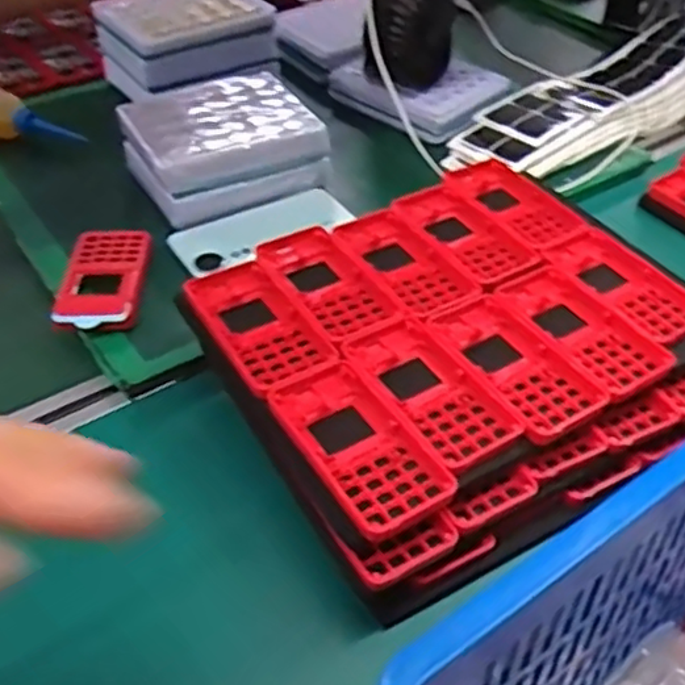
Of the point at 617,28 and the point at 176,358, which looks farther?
the point at 617,28

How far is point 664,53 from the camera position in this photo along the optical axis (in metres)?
0.950

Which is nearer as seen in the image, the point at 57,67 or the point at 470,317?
the point at 470,317

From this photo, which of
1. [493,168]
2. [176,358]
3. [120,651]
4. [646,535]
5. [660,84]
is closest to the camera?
[120,651]

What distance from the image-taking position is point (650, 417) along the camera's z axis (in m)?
0.517

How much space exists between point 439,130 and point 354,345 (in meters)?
0.391

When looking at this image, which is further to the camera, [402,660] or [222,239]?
[222,239]

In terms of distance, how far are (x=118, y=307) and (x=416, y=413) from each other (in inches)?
10.35

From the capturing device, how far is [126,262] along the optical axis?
66.0 centimetres

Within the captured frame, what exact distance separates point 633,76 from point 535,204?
0.384 m

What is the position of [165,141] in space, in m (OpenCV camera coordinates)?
(-0.160, -0.181, 0.696)

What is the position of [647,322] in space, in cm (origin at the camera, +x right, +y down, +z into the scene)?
(22.2, -1.4, 54.6)

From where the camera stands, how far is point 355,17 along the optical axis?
0.911 meters

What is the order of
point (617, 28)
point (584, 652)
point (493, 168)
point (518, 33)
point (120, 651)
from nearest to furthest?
1. point (120, 651)
2. point (584, 652)
3. point (493, 168)
4. point (617, 28)
5. point (518, 33)

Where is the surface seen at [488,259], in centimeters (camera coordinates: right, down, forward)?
(11.6, -6.5, 60.1)

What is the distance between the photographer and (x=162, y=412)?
575mm

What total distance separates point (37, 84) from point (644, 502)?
2.725ft

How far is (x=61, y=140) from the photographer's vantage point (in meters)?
0.821

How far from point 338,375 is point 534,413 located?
12.9cm

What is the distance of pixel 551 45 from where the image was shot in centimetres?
117.1

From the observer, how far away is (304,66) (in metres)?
0.906

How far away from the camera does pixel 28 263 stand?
0.759 meters

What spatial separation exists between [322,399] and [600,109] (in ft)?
1.780
